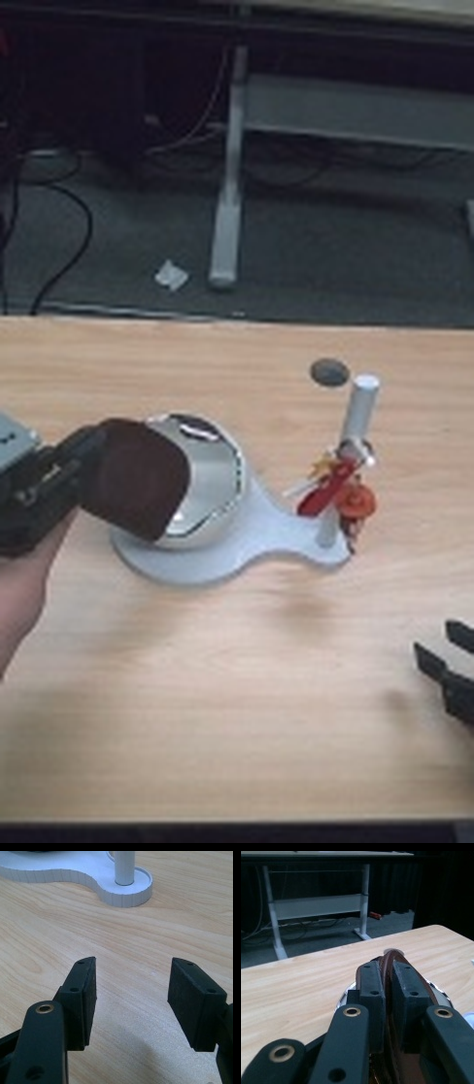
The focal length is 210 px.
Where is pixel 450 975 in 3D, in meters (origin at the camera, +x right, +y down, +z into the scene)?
(0.200, 0.018, 0.447)

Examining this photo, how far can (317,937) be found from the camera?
193.3 centimetres

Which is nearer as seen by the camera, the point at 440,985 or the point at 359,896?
the point at 440,985

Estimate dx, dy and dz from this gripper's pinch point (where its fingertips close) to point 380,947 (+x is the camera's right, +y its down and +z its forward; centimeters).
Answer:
(4.5, -5.8, 41.8)

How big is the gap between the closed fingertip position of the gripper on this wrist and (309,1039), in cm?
22.6

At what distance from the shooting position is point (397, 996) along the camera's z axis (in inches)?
3.49

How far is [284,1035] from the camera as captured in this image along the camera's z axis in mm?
304

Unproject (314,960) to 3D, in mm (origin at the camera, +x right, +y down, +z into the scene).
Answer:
(-95, -16, 469)

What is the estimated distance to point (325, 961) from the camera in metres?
0.466

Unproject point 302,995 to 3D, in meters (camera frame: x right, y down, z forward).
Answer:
(-0.096, 0.049, 0.375)

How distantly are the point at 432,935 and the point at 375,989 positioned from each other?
56.9cm

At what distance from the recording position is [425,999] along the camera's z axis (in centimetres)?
7.8

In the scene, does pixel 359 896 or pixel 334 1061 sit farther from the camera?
pixel 359 896

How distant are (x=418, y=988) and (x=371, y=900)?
236.4 centimetres

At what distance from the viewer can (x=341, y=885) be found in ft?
6.058

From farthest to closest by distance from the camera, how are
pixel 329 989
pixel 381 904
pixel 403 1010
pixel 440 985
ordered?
pixel 381 904 → pixel 440 985 → pixel 329 989 → pixel 403 1010

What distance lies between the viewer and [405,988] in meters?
0.084

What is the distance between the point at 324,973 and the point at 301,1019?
0.399 ft

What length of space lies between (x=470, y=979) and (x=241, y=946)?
1785 mm

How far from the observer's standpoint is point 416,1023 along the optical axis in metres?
0.080

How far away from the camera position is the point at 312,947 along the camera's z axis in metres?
1.776

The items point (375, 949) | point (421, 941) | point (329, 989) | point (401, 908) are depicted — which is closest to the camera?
point (329, 989)

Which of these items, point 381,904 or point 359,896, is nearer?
point 359,896

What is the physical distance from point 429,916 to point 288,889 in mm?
1138

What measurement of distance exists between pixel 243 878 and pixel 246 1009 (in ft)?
5.238

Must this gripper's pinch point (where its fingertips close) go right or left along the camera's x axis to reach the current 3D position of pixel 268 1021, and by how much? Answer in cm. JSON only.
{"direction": "left", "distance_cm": 14.8}

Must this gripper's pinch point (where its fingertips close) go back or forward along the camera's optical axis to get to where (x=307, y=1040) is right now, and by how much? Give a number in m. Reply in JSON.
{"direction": "forward", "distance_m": 0.185}
